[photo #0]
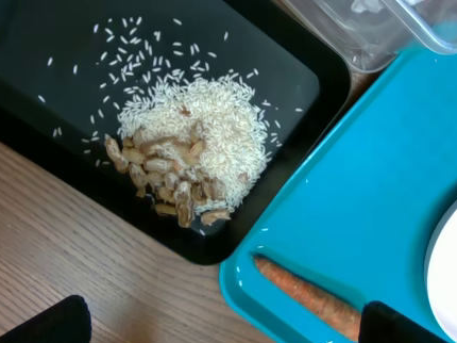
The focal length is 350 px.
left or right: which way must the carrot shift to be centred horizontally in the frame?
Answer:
left
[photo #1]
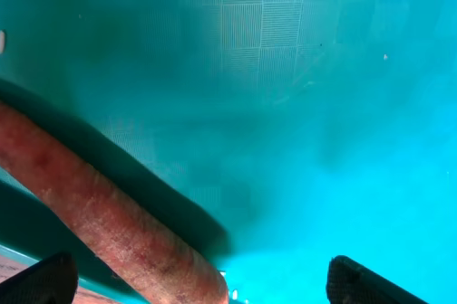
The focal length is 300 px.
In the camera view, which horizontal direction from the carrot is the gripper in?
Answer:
right
